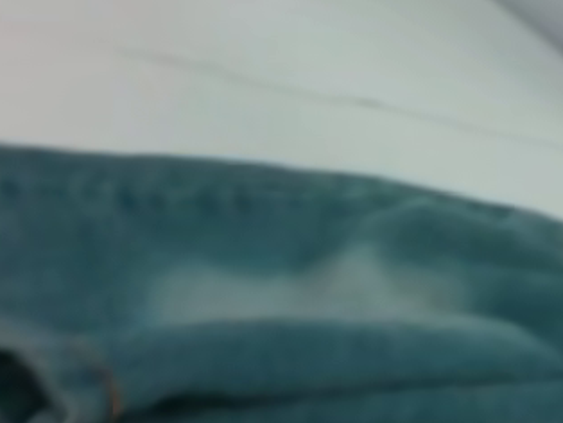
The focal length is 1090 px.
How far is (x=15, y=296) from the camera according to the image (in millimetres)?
353

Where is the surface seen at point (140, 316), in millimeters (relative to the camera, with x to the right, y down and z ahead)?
(-48, 36, 378)

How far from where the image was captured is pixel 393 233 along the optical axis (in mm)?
503

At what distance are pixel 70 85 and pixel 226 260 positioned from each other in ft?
0.427

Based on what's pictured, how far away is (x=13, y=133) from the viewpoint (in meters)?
0.446

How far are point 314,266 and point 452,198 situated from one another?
0.152m

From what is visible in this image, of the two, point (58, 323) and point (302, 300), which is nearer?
point (58, 323)

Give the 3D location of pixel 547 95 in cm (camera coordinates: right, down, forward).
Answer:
(23.9, -10.4, 97.5)

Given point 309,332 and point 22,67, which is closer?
point 309,332

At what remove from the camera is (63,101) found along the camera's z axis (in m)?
0.492

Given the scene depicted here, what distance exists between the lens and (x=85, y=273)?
383 millimetres

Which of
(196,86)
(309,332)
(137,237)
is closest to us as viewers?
(309,332)

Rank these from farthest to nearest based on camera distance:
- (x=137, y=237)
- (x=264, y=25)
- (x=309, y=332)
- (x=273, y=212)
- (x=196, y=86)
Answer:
(x=264, y=25) > (x=196, y=86) > (x=273, y=212) > (x=137, y=237) > (x=309, y=332)

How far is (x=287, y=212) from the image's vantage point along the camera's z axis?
49.5cm

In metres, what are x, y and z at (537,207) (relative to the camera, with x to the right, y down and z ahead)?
(0.162, -0.003, 0.689)

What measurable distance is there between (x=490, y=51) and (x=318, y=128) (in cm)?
44.7

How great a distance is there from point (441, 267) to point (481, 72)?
1.509 feet

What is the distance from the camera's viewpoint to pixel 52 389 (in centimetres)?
26.6

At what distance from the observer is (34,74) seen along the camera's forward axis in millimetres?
502

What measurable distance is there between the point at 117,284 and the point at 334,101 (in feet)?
1.039

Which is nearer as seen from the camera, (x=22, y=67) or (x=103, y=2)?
(x=22, y=67)

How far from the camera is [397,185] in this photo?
1.853ft

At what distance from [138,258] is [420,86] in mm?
431
